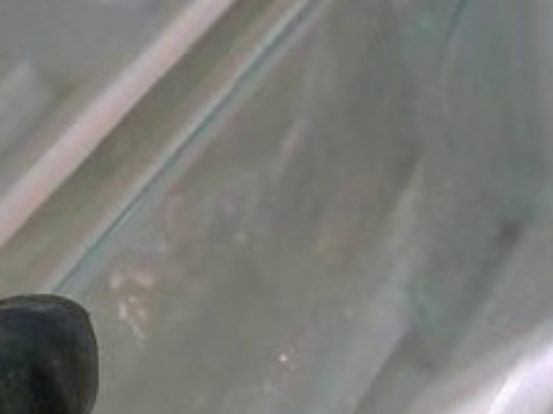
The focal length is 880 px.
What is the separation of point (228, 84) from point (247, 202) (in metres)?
0.04

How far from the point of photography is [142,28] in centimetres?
21.3

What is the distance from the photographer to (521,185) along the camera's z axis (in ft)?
1.46

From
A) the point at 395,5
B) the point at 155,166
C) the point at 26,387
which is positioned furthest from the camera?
the point at 395,5

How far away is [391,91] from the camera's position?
1.045 feet

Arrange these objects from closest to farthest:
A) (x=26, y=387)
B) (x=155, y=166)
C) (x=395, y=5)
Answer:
1. (x=26, y=387)
2. (x=155, y=166)
3. (x=395, y=5)

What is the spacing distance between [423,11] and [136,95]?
144 millimetres

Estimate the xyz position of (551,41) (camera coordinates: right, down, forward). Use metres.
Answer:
(0.124, -0.074, 0.397)

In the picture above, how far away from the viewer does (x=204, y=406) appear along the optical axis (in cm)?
28.6

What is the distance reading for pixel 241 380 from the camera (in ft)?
0.98

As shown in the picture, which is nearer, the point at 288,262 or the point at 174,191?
the point at 174,191

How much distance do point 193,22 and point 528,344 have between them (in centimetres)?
24.4

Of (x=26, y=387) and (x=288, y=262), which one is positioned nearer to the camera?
(x=26, y=387)

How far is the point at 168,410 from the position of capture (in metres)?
0.27

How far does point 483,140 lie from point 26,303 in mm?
327

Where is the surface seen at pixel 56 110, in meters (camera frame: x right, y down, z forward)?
(-0.049, -0.021, 0.202)

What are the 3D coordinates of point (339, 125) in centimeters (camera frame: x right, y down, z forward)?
(2.2, -2.7, 29.8)

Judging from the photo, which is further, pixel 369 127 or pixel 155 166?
pixel 369 127

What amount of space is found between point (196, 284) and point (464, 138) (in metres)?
0.16

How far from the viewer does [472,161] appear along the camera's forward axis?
0.39 meters

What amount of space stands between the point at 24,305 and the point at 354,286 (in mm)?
259

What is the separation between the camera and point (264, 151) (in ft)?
0.88

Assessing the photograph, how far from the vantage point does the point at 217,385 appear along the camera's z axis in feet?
0.95
